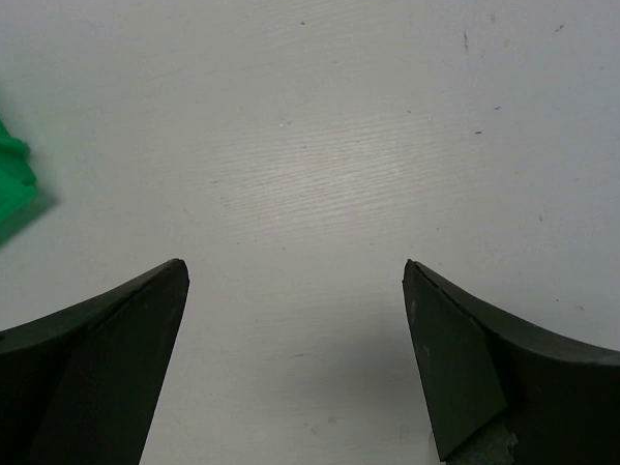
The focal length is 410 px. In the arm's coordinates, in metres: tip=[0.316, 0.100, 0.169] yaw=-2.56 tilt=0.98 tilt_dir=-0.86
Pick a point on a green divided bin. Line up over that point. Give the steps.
Green divided bin: pixel (6, 175)
Spot straight below the gripper: (343, 265)
Gap right in the picture: about -0.253 m
Gap up in the picture: about 0.067 m
Picture right, in the arm's axes = (cos(yaw), sin(yaw)) = (cos(-2.56), sin(-2.56)) = (-0.836, -0.549)
Picture up, in the arm's axes = (-sin(yaw), cos(yaw)) = (0.549, -0.836)
Move = gap right * picture right + gap up * picture up = -0.253 * (-0.836, -0.549) + 0.067 * (0.549, -0.836) = (0.248, 0.083) m
Target = tip + move = (0.316, 0.100) + (0.248, 0.083) = (0.564, 0.183) m
Length of the move = sqrt(0.248^2 + 0.083^2) = 0.262 m
Lined up to begin with (within 0.02 m)? 0.262 >= 0.02, so no
